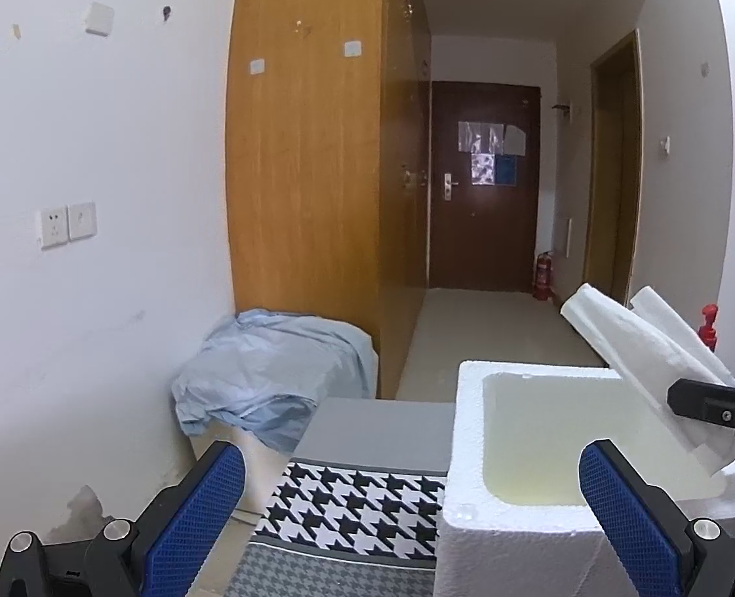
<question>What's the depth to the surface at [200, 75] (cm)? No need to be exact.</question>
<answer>116 cm.</answer>
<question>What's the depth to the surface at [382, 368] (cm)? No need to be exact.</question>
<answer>159 cm.</answer>
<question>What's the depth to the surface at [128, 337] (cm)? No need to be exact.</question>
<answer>98 cm.</answer>
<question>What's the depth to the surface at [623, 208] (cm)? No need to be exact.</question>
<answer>212 cm.</answer>
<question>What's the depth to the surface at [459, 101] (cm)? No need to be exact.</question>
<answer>344 cm.</answer>
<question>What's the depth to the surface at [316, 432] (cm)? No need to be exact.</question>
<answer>49 cm.</answer>
